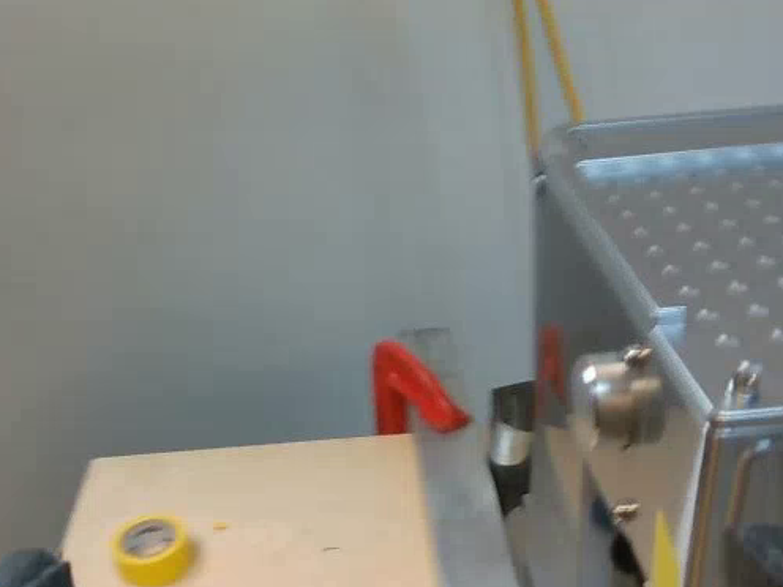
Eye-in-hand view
<question>Of the steel espresso machine @ 703,292 and the yellow tape roll @ 152,548, which is a longer way from the camera?</question>
<answer>Looks like the yellow tape roll.</answer>
<question>Please give distance of the yellow tape roll @ 152,548 from the steel espresso machine @ 703,292.</question>
<answer>I'd say 0.485 m.</answer>
<question>Width of the yellow tape roll @ 152,548 please.</question>
<answer>I'd say 0.055 m.</answer>
